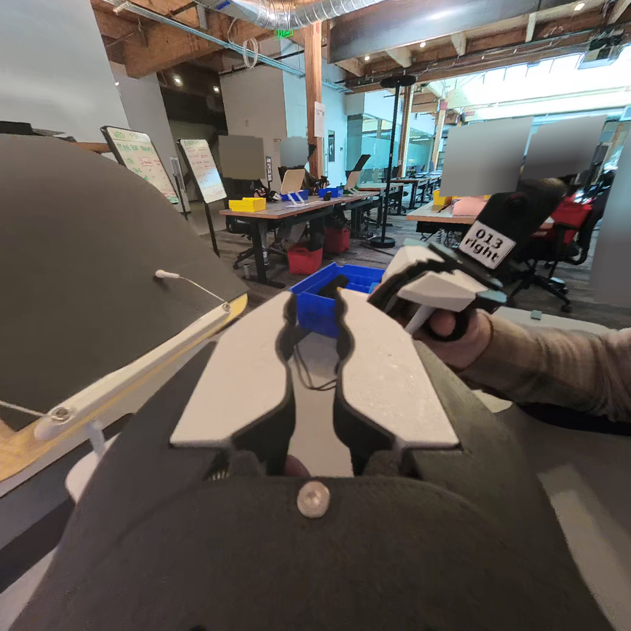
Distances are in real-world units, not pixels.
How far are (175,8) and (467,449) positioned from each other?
6.195 metres

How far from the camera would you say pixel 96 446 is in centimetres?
28.1

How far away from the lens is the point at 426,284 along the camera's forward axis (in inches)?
6.14

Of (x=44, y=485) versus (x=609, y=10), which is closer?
(x=44, y=485)

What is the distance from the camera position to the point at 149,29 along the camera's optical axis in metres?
4.805

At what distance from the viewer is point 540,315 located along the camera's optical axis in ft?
2.089

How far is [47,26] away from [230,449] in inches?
203.31

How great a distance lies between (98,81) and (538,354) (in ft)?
17.061

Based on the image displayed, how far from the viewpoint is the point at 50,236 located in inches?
11.11

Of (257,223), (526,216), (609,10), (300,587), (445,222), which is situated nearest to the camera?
(300,587)

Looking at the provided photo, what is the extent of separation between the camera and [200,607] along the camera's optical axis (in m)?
0.038

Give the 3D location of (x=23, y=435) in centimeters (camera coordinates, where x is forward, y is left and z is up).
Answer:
(19.9, 21.9, -9.0)

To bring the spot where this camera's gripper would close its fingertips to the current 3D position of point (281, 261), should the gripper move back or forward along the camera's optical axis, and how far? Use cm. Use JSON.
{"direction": "forward", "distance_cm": 331.1}

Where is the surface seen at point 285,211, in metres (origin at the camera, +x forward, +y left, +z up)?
(2.427, 0.279, 0.951)

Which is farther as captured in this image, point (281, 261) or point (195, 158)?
point (281, 261)

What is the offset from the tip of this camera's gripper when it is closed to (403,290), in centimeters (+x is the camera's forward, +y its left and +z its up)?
(0.7, -4.9, 0.4)

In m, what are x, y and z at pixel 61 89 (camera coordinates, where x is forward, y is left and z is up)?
(3.078, 2.948, 2.623)

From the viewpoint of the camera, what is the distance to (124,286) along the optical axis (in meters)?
0.299

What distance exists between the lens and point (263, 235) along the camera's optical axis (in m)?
2.733

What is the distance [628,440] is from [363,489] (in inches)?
20.80

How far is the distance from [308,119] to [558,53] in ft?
15.430

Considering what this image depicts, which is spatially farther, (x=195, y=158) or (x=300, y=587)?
(x=195, y=158)

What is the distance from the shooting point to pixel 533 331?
33.2 cm

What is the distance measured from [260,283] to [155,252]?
256.7 cm

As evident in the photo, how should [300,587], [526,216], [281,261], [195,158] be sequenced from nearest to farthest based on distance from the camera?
[300,587], [526,216], [195,158], [281,261]

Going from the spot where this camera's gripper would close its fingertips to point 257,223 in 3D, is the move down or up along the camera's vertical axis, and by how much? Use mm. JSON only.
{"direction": "up", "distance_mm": 856}

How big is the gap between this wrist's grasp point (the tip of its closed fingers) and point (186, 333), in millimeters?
215
